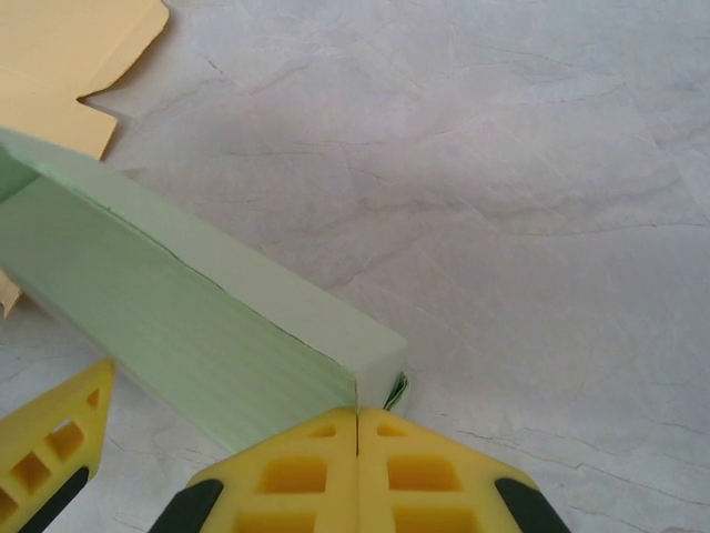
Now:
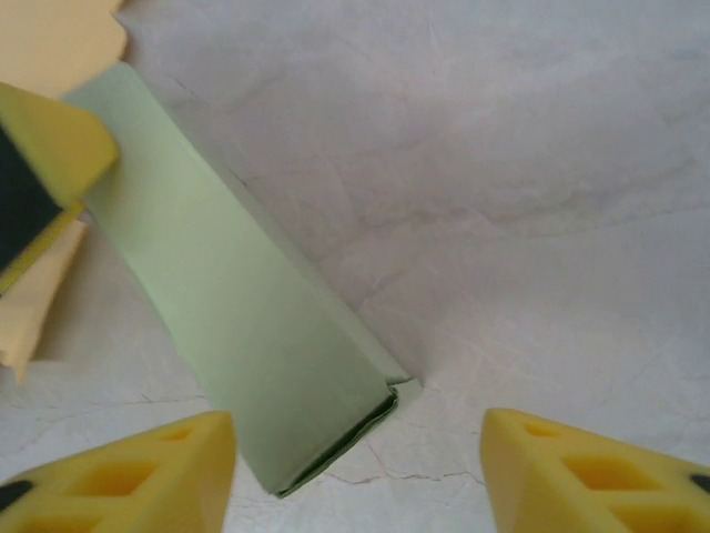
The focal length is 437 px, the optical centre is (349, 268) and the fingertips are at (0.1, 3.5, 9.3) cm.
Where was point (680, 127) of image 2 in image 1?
[671, 149]
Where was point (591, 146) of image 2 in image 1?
[586, 158]
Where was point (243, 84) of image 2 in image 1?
[269, 70]
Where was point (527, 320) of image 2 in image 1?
[508, 311]
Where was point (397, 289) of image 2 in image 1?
[387, 269]
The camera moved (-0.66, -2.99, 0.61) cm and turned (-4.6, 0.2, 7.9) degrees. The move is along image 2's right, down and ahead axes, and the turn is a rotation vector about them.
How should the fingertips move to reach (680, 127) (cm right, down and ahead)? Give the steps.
Same point in image 1: (671, 149)
Lens distortion: small
Without the rotation = (671, 149) rotated by (4.6, -0.2, -7.9) degrees = (656, 66)
Disparity in y = 66 - 127 = -61 px
Pixels from centre = 66 - 268 = -202 px
Depth = (focal length × move down - pixels from centre × move ahead) / disparity = (437 × (-2.99) - (-202) × 0.61) / (-61) = (-1306.63 - (-123.22)) / (-61) = -1183.41 / (-61) = 19.4 cm
Right of the camera ≈ 14.8 cm
Down from the camera ≈ -6.4 cm
From the fingertips = (right, down, depth) - fingertips = (14.8, -6.4, 19.4) - (0.1, 3.5, 9.3) = (14.7, -9.9, 10.1) cm
Between the fingers? no
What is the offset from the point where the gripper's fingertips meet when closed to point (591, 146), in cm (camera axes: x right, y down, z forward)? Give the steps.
Same point in image 1: (586, 158)
Lens distortion: small
Without the rotation = (586, 158) rotated by (4.6, -0.2, -7.9) degrees = (570, 88)
Disparity in y = 88 - 146 = -58 px
Pixels from centre = 88 - 268 = -180 px
Depth = (focal length × move down - pixels from centre × move ahead) / disparity = (437 × (-2.99) - (-180) × 0.61) / (-58) = (-1306.63 - (-109.8)) / (-58) = -1196.83 / (-58) = 20.6 cm
Right of the camera = (x - centre x) × depth / focal length = (591 - 349) × 20.6 / 437 = 11.4 cm
Down from the camera = (y - centre y) × depth / focal length = (146 - 268) × 20.6 / 437 = -5.8 cm
From the fingertips = (right, down, depth) - fingertips = (11.4, -5.8, 20.6) - (0.1, 3.5, 9.3) = (11.3, -9.3, 11.3) cm
Between the fingers? no
